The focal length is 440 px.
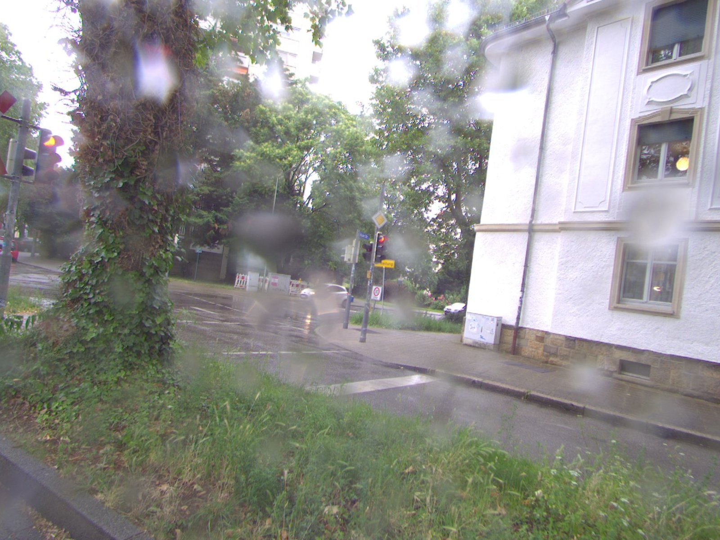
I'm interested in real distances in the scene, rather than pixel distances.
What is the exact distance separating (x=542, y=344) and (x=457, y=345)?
2610mm

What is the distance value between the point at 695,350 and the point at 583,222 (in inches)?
157

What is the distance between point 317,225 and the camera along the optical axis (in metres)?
34.4

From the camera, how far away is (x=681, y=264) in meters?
10.3

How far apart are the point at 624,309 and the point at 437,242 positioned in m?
10.8

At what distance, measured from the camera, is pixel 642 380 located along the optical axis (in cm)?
1055

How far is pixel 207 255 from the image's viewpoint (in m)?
48.5

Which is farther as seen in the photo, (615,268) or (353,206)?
(353,206)

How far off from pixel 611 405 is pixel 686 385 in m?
3.38

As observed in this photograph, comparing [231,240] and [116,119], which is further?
[231,240]

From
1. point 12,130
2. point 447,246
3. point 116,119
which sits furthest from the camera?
point 447,246

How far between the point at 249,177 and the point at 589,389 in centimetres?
3119

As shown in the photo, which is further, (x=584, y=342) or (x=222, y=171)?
(x=222, y=171)

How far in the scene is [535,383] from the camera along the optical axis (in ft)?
30.2

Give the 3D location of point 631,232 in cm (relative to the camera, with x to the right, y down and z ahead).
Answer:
(687, -91, 1115)

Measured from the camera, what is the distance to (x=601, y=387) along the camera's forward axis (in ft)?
31.8

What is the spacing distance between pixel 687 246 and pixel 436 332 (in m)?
10.2

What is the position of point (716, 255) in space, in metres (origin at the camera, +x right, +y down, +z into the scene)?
(8.00, -0.31, 9.82)

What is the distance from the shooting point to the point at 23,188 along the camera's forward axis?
6969mm

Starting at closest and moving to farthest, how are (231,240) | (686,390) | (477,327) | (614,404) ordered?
(614,404)
(686,390)
(477,327)
(231,240)

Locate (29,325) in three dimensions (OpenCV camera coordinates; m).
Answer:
(-5.63, 0.92, 7.67)

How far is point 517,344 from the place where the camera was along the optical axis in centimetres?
1329

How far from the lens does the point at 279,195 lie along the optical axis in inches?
1519
